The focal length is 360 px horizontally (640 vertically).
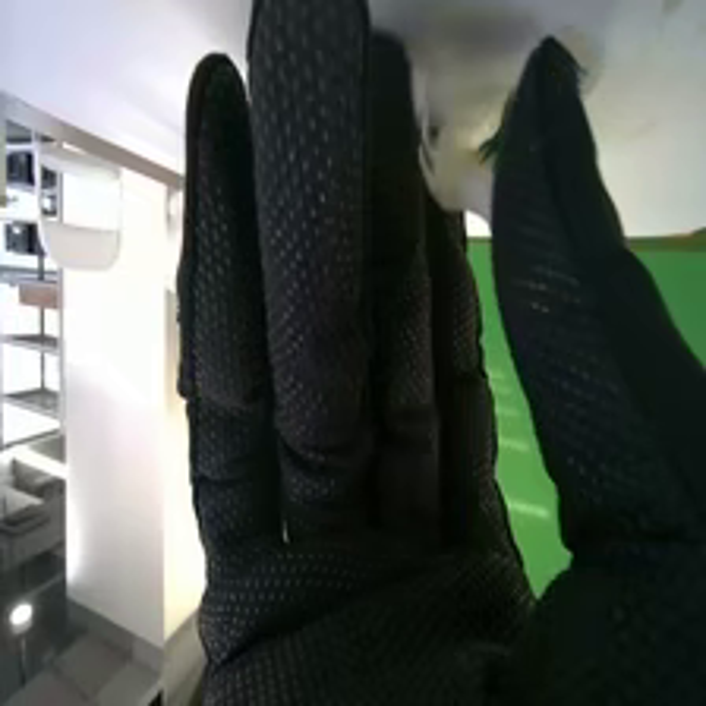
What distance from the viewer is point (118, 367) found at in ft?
9.24

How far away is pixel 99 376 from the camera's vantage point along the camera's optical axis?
2.87m

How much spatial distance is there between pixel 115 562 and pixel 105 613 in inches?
10.84

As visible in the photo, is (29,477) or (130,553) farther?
(29,477)

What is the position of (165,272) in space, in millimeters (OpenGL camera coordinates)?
(-1439, 331, -2668)

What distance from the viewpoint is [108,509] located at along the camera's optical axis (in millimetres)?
2900

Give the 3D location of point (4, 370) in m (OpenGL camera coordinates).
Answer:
(-3.801, -0.119, -3.820)

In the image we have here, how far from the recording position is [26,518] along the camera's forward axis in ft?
12.30

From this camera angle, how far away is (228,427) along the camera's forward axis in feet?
0.27

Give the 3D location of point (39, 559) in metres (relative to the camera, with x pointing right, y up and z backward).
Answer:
(-3.102, -1.149, -3.454)

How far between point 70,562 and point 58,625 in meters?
0.32

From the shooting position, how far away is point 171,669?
113.56 inches

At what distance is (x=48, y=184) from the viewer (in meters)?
2.77

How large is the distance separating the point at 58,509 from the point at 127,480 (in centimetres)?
178.5

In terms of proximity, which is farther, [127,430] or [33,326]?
[33,326]

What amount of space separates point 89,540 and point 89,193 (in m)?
1.61

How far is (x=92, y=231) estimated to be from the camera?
226.5cm

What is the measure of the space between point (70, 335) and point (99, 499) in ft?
2.64

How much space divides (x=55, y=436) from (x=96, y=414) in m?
1.39

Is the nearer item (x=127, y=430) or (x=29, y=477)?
(x=127, y=430)

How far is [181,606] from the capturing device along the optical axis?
295.8 cm
